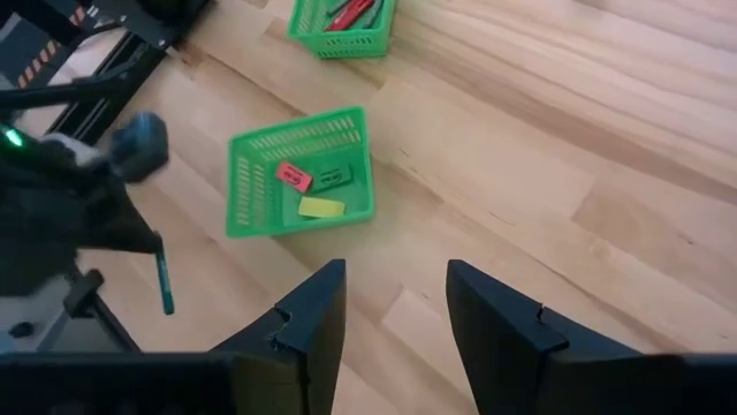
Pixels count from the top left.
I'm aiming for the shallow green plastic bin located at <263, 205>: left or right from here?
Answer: Left.
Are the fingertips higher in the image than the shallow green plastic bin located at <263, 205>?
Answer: No.
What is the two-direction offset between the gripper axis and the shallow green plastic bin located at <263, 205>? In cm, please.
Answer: Left 12.5 cm; down 8.9 cm.
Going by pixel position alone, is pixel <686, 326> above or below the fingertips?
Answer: Below.
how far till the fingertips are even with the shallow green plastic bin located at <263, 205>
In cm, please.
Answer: 30.2 cm.
